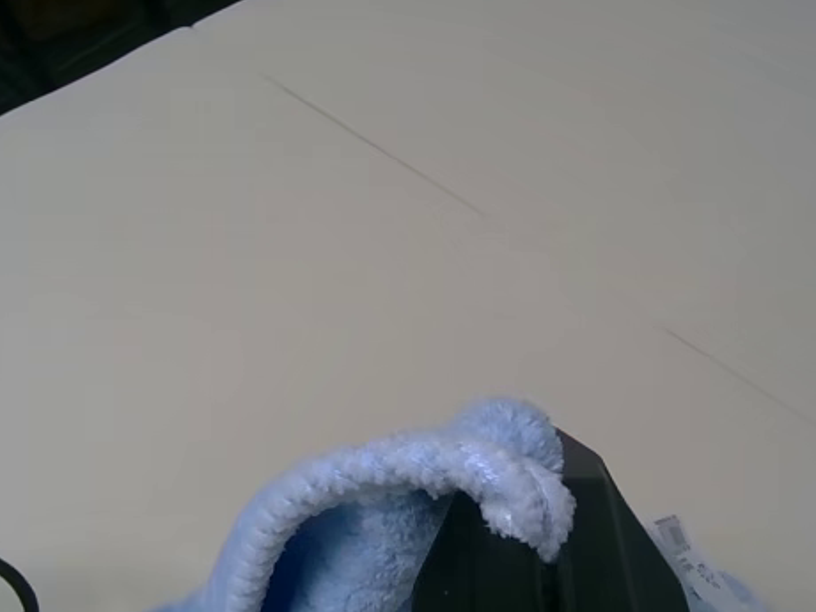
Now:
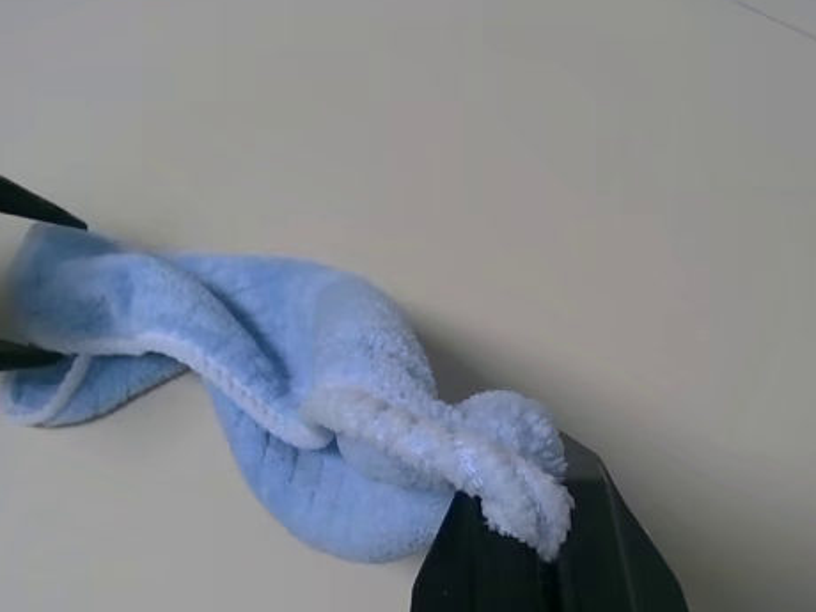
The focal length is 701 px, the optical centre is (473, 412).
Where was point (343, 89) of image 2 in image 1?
[308, 404]
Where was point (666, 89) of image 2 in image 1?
[606, 422]
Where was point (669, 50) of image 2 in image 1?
[608, 384]
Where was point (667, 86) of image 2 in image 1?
[607, 419]
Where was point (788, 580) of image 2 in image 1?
out of view
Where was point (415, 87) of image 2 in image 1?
[378, 407]
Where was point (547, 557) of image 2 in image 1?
on the gripper
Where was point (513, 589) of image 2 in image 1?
on the gripper
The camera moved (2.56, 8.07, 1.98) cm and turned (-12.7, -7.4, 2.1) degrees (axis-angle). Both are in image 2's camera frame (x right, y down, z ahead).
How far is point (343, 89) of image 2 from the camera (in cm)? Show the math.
In image 1: (308, 404)
Lens distortion: small
Without the rotation = (308, 404) rotated by (12.7, 7.4, -2.1) degrees = (395, 252)
Shift in y = 252 − 89 = 163 px
Pixels from centre = 252 − 412 = -160 px
Depth = (focal length × move down − pixels from centre × move ahead) / shift = (701 × 8.07 − (-160) × 1.98) / 163 = (5657.07 − (-316.8)) / 163 = 5973.87 / 163 = 36.6 cm
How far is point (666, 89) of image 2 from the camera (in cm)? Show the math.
In image 1: (606, 422)
Lens distortion: small
Without the rotation = (606, 422) rotated by (12.7, 7.4, -2.1) degrees = (705, 255)
Shift in y = 255 − 89 = 166 px
Pixels from centre = 255 − 412 = -157 px
Depth = (focal length × move down − pixels from centre × move ahead) / shift = (701 × 8.07 − (-157) × 1.98) / 166 = (5657.07 − (-310.86)) / 166 = 5967.93 / 166 = 36.0 cm
